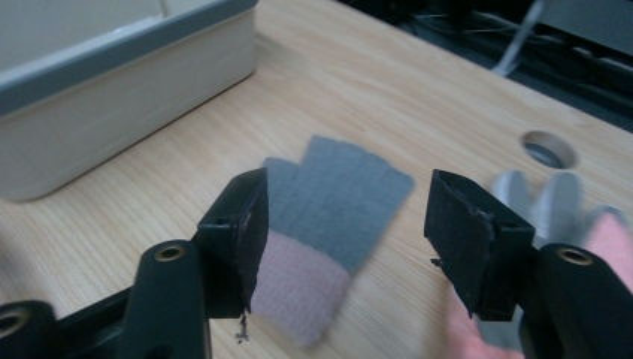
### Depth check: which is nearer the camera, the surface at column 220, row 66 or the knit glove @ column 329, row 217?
The knit glove @ column 329, row 217 is in front.

